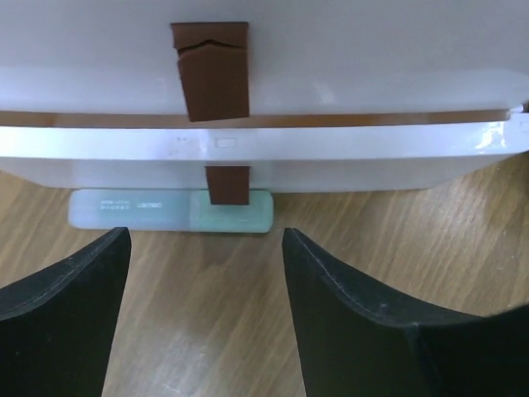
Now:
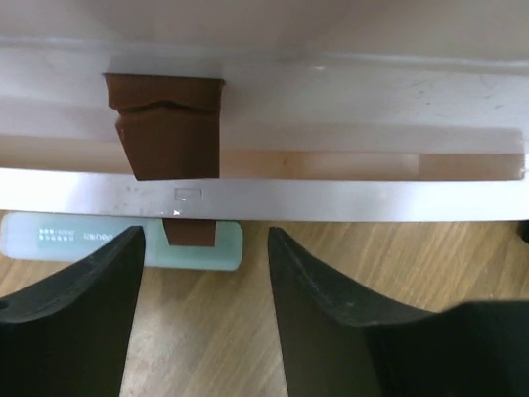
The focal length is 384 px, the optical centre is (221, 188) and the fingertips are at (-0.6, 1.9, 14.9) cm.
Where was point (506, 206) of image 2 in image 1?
[502, 142]
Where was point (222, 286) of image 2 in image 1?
[257, 251]
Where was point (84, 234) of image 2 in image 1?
[138, 203]
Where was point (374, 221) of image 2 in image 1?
[385, 159]
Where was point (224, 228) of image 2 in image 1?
[257, 193]
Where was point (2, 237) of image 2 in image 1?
[70, 210]
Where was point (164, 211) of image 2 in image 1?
[207, 156]
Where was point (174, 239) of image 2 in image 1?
[215, 196]
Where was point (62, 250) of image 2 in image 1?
[119, 218]
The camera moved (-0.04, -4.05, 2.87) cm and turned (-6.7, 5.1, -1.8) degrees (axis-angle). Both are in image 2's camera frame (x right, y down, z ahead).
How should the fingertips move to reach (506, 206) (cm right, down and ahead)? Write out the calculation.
In image 1: (502, 142)
Lens distortion: small
Corrected for the turn = (502, 142) rotated by (6.7, -5.1, 1.8) degrees = (459, 108)
Disparity in y = 108 - 206 = -98 px
Pixels from centre = 108 - 188 = -80 px
Depth = (focal length × move down - pixels from centre × move ahead) / disparity = (384 × (-4.05) - (-80) × 2.87) / (-98) = (-1555.2 - (-229.6)) / (-98) = -1325.6 / (-98) = 13.5 cm
Right of the camera = (x - centre x) × depth / focal length = (506 - 221) × 13.5 / 384 = 10.0 cm
Down from the camera = (y - centre y) × depth / focal length = (206 - 188) × 13.5 / 384 = 0.6 cm
From the fingertips = (right, down, depth) - fingertips = (10.0, 0.6, 13.5) - (-0.6, 1.9, 14.9) = (10.6, -1.3, -1.4) cm
Between the fingers? no
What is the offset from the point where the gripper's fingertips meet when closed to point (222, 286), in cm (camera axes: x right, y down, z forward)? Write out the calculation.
In image 1: (257, 251)
Lens distortion: small
Corrected for the turn = (257, 251) rotated by (6.7, -5.1, 1.8) degrees = (221, 206)
Disparity in y = 206 - 286 = -80 px
Pixels from centre = 206 - 188 = 18 px
Depth = (focal length × move down - pixels from centre × move ahead) / disparity = (384 × (-4.05) - 18 × 2.87) / (-80) = (-1555.2 - 51.66) / (-80) = -1606.86 / (-80) = 20.1 cm
Right of the camera = (x - centre x) × depth / focal length = (222 - 221) × 20.1 / 384 = 0.1 cm
Down from the camera = (y - centre y) × depth / focal length = (286 - 188) × 20.1 / 384 = 5.1 cm
From the fingertips = (right, down, depth) - fingertips = (0.1, 5.1, 20.1) - (-0.6, 1.9, 14.9) = (0.7, 3.2, 5.2) cm
Between the fingers? no
